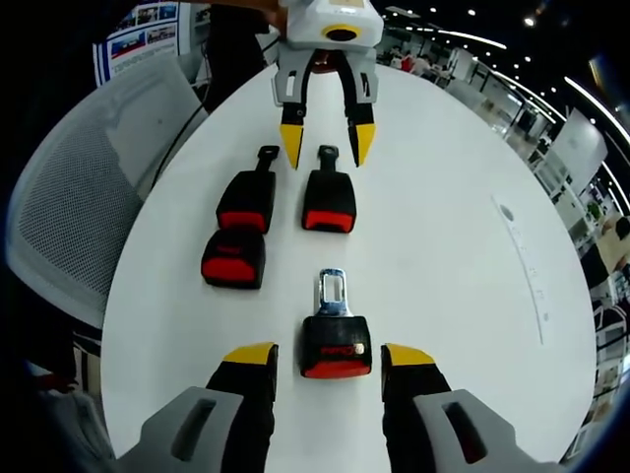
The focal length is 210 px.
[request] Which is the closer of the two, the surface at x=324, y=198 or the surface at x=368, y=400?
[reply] surface at x=368, y=400
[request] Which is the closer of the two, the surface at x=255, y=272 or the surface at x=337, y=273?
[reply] surface at x=255, y=272
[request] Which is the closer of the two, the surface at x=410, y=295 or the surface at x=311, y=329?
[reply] surface at x=311, y=329
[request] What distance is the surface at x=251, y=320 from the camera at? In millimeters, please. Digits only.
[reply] 159
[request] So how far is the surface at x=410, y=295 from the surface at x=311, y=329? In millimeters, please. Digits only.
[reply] 107
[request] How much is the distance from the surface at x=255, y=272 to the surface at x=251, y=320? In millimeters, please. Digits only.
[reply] 42
